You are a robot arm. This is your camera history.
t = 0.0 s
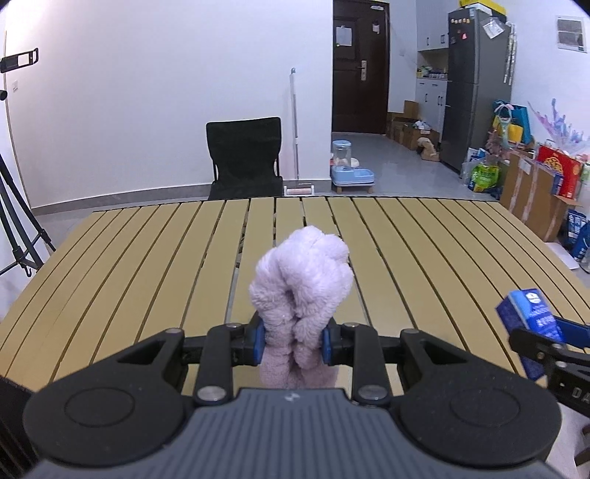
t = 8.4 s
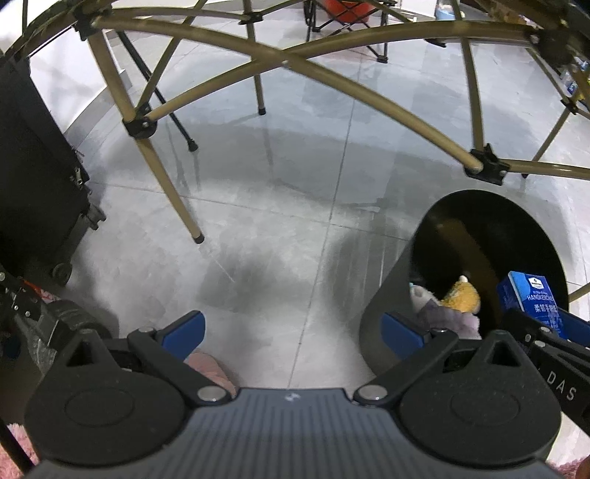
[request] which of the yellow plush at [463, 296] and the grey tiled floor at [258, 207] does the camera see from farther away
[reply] grey tiled floor
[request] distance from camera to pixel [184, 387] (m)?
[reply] 0.06
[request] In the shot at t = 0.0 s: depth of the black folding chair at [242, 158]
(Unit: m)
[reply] 1.27
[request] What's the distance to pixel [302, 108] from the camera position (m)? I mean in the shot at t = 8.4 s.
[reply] 0.73
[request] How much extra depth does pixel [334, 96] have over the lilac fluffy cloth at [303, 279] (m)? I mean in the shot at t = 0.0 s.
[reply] 3.38
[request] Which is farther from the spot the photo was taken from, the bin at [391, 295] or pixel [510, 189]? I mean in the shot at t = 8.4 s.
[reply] pixel [510, 189]
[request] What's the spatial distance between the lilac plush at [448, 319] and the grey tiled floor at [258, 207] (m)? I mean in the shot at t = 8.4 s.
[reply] 0.43
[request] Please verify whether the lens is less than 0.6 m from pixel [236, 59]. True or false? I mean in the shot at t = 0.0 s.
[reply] False
